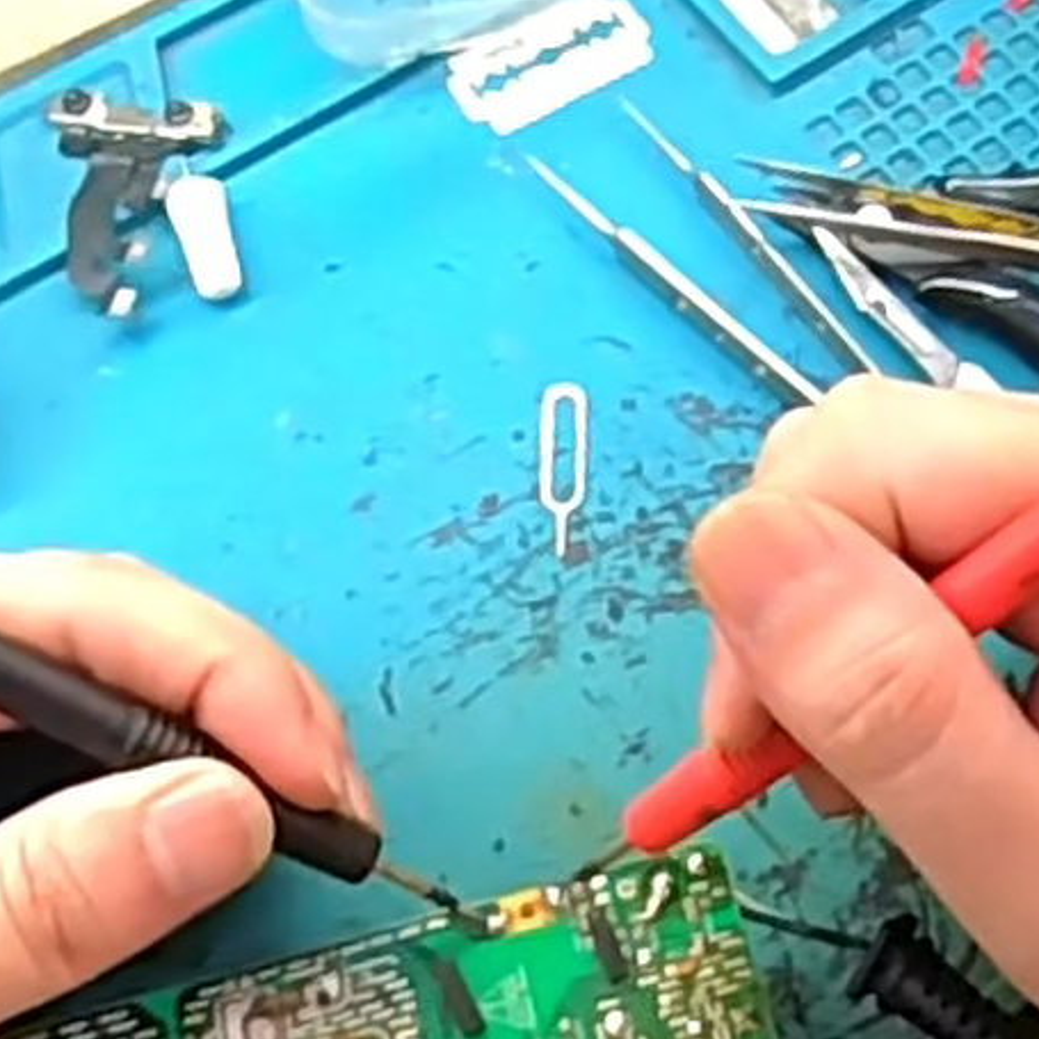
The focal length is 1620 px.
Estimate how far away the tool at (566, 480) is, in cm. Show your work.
Edges: (565, 381), (561, 558)
True size parallel to the image plane: about 3.2 cm
Size in pixels = sqrt((565 - 561)^2 + (558 - 381)^2) = 177 px
Depth = focal length * true size / size in pixels = 1620 * 3.2 / 177 = 29.3 cm
